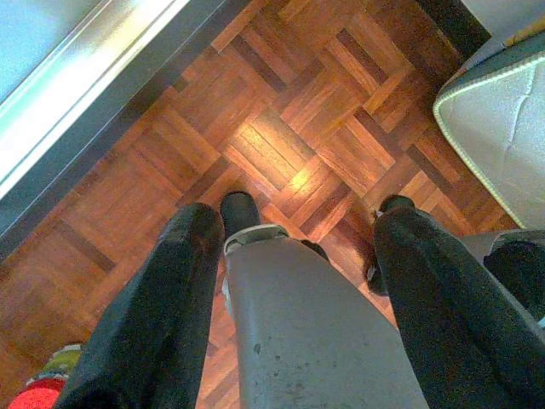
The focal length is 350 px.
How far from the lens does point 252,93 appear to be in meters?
0.633

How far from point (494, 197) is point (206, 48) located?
0.628 m

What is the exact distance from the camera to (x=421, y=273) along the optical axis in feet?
0.251

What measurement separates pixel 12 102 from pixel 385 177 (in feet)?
1.940

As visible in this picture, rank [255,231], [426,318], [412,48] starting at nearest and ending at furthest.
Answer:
[426,318] < [255,231] < [412,48]

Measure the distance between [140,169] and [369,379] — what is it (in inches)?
23.25

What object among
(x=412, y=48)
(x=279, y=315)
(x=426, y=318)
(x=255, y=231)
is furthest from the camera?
(x=412, y=48)

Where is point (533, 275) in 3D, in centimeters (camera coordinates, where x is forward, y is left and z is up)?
(37.0, -27.7, -7.7)

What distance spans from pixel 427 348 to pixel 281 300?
0.087 metres

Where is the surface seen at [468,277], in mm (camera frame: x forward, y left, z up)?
(66, -37, -14)

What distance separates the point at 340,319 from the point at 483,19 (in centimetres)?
66.4

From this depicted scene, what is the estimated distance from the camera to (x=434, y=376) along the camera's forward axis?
0.241 ft

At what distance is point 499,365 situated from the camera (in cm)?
5.7

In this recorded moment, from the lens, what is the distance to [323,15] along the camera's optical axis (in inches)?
25.06

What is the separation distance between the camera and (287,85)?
640 millimetres

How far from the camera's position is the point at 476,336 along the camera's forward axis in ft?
0.201

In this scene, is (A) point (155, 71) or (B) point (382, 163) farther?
(B) point (382, 163)

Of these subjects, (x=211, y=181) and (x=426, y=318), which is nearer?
(x=426, y=318)

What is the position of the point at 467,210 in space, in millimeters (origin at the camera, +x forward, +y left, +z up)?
(700, -388, -13)

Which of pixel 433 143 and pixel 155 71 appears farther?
pixel 433 143

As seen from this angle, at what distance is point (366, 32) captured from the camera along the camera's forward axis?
649mm

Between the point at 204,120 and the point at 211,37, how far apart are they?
14.3cm

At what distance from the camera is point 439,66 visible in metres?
0.667
